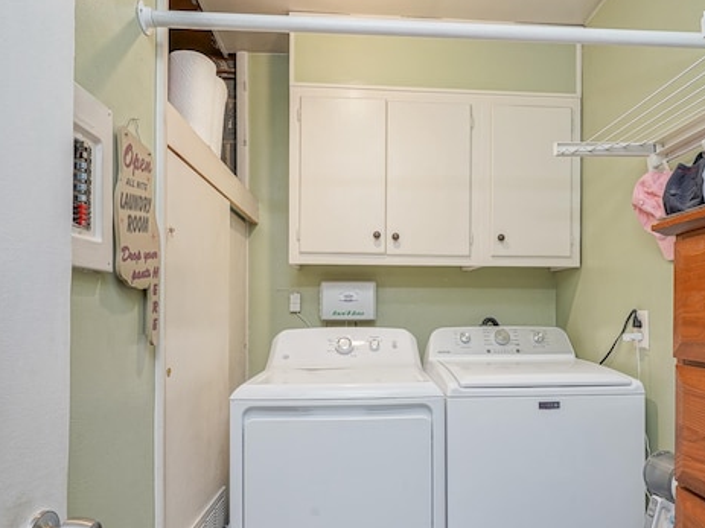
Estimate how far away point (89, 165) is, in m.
0.91
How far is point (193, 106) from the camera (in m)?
1.58
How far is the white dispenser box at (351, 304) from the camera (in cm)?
241.2
